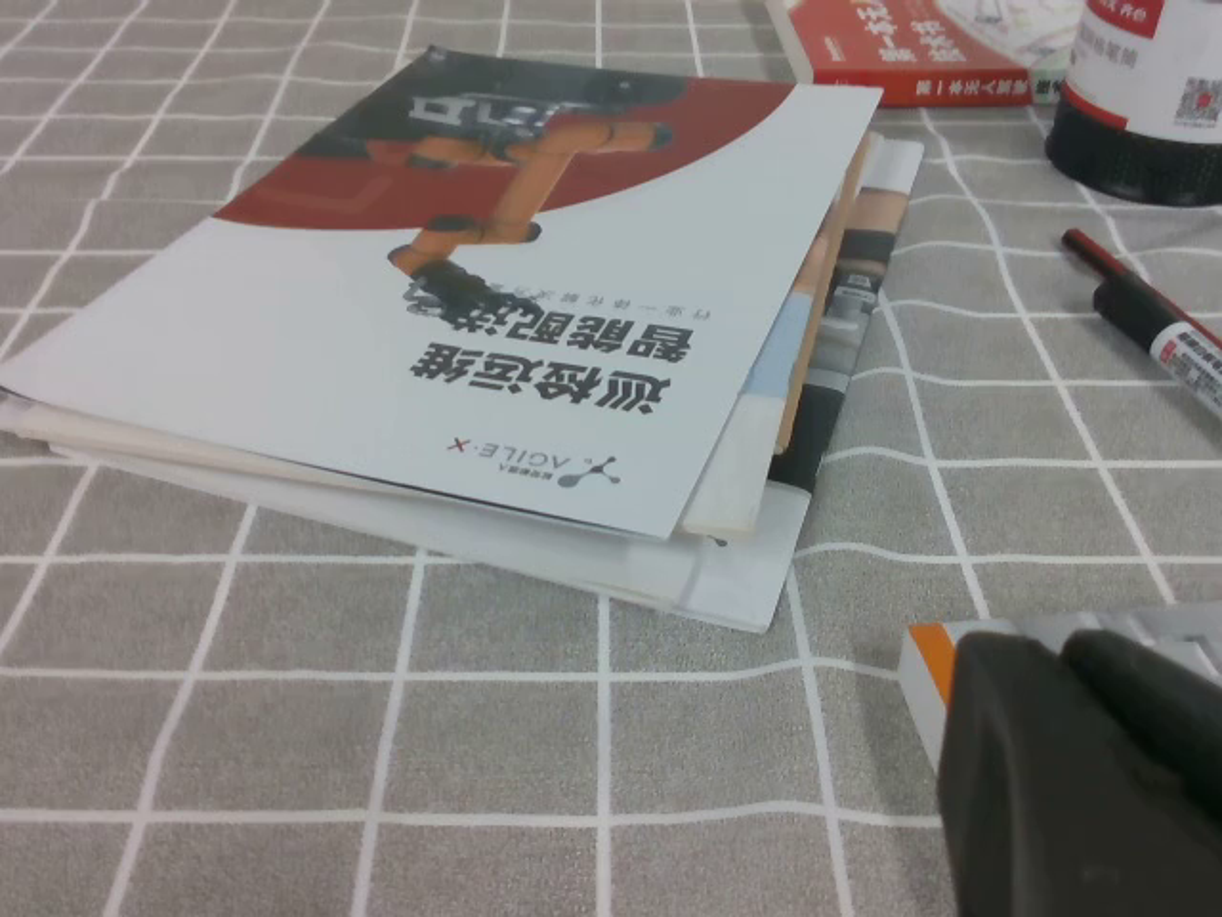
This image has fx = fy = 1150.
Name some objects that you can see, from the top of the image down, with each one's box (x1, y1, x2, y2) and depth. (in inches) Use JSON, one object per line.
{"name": "red book", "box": [768, 0, 1083, 107], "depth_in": 21.0}
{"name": "white magazine", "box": [0, 80, 878, 539], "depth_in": 14.8}
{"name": "black marker pen", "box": [1062, 229, 1222, 418], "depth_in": 14.3}

